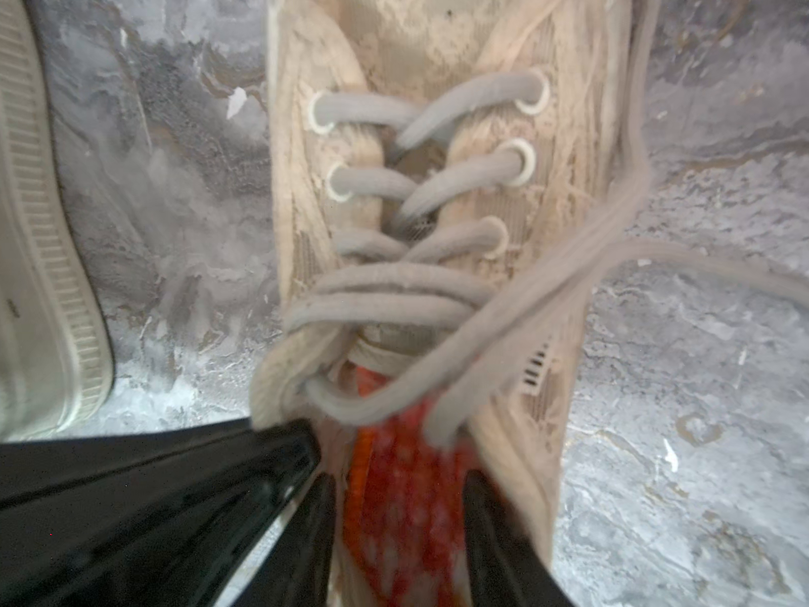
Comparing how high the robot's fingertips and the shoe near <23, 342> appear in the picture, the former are lower.
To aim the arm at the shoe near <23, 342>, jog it 6.8 in to the left and 0.1 in up.
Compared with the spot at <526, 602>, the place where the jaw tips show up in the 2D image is higher.
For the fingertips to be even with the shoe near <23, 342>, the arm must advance 2.6 in.
